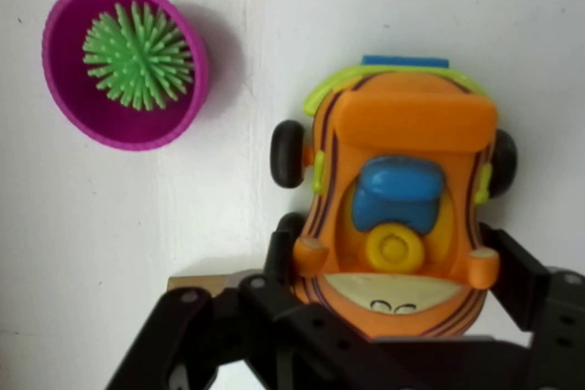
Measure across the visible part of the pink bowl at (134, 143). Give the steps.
Physical size ≈ 5.7 cm
Edges: (44, 71), (208, 71)
Size in pixels = 208 − 44 = 164 px
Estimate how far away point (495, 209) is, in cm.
18.9
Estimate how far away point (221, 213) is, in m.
0.200
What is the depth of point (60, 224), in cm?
20.8
